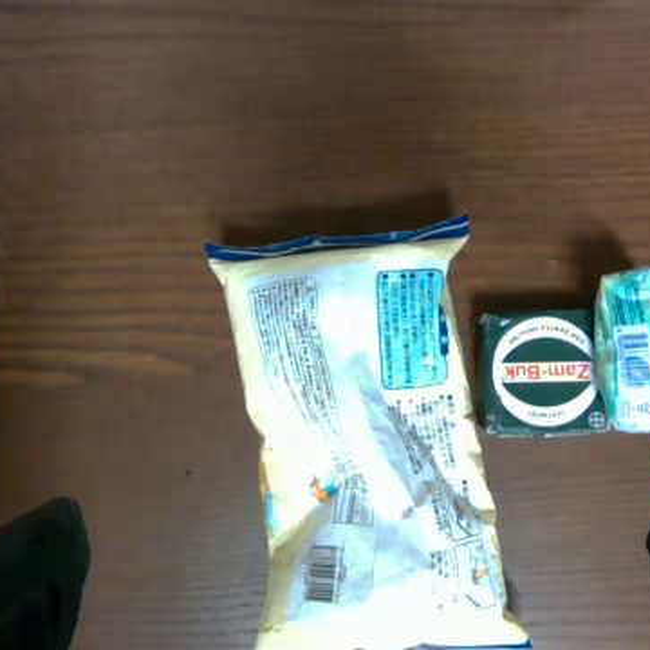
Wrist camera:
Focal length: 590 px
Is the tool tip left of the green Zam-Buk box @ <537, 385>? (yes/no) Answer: yes
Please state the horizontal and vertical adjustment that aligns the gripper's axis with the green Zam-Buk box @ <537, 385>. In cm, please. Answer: Move 8.8 centimeters right and 8.5 centimeters down.
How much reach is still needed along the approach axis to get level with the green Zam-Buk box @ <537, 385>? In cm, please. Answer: Still 18.3 centimeters.
